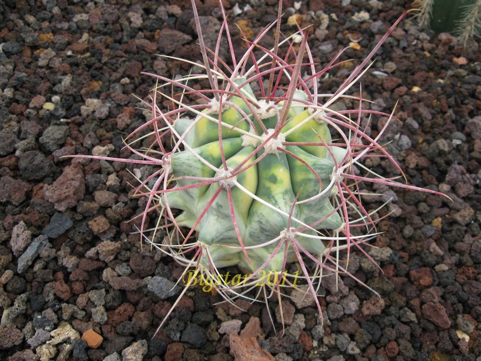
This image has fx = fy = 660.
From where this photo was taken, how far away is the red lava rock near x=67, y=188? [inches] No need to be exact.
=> ~16 inches
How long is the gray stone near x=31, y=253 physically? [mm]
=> ~26 millimeters
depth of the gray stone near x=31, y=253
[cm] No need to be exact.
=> ~38 centimeters
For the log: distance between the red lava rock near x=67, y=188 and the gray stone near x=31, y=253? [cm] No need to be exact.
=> ~5 centimeters
